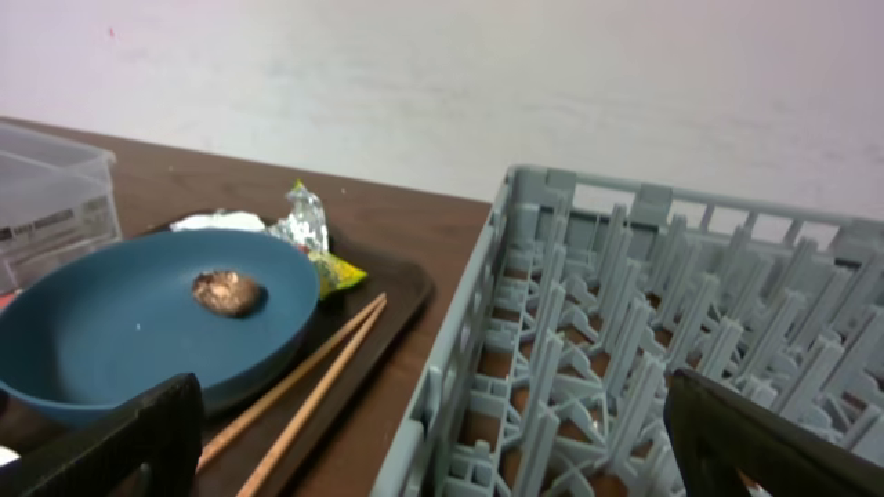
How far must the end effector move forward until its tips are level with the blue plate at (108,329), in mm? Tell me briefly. Approximately 208 millimeters.
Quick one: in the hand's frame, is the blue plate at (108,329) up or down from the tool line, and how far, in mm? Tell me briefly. The gripper should go 127 millimeters down.
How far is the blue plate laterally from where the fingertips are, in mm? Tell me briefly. Close to 252 millimeters to the left.
